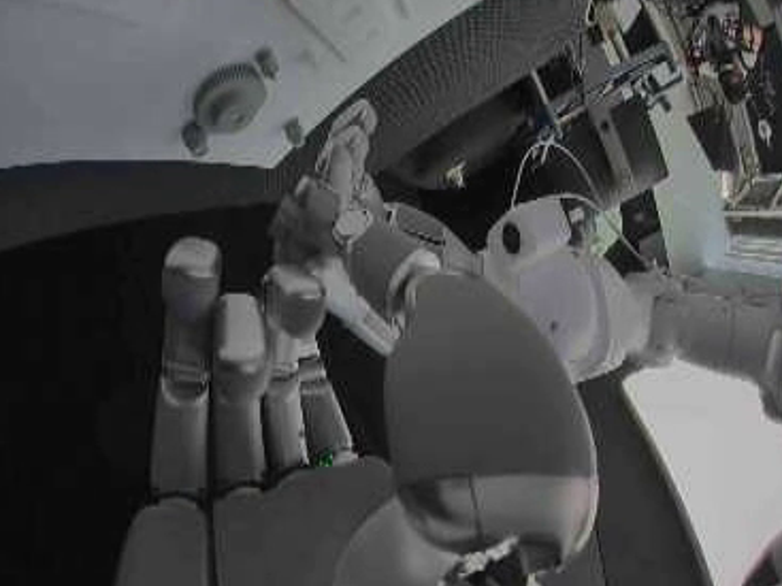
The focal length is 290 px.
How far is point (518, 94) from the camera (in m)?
1.10
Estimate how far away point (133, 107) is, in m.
0.15
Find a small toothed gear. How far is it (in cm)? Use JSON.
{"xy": [229, 99], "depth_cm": 18.7}
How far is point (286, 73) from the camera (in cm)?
21.9
